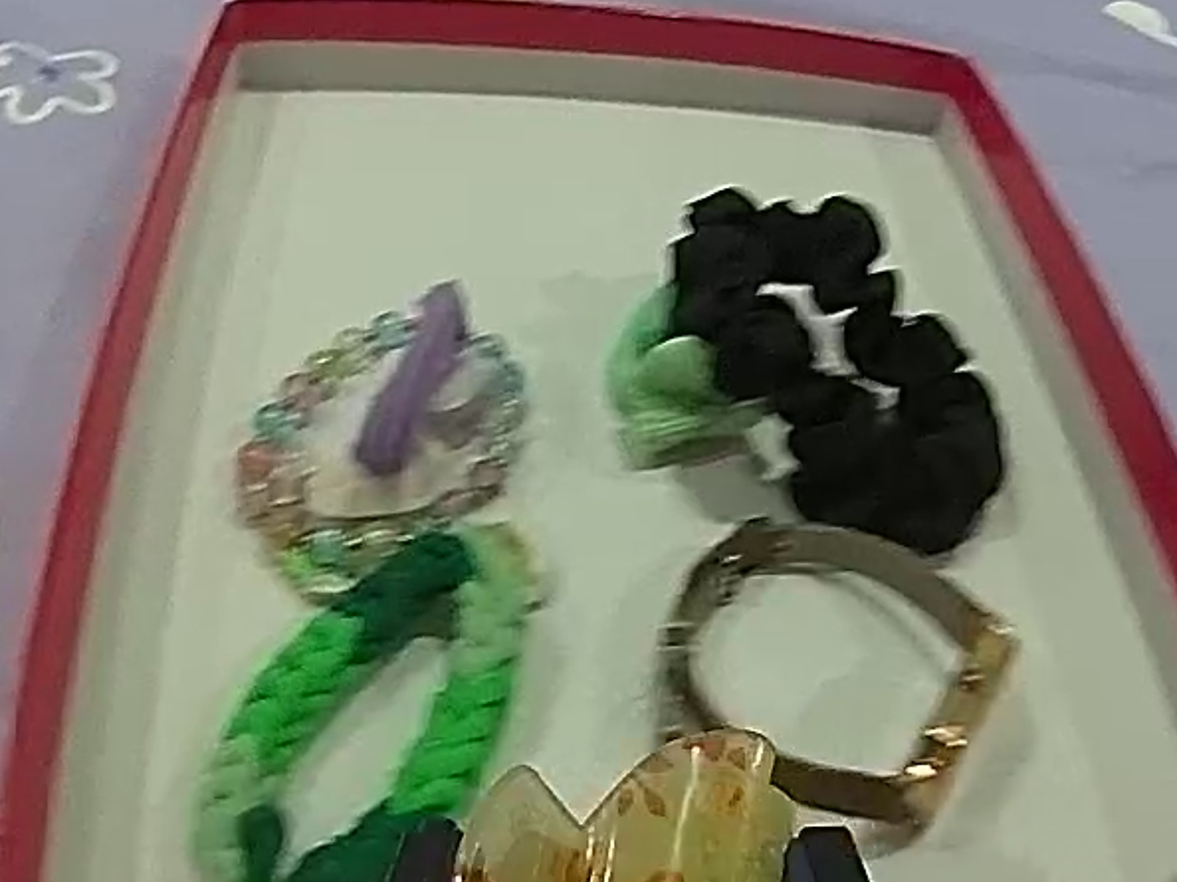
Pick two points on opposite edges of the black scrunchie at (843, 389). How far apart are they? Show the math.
True size ≈ 9.1 cm
Edges: (712, 193), (964, 541)
Size in pixels = sqrt((964 - 712)^2 + (541 - 193)^2) = 430 px
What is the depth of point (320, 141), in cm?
29.8
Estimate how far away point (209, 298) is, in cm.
25.8
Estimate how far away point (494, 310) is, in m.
0.27
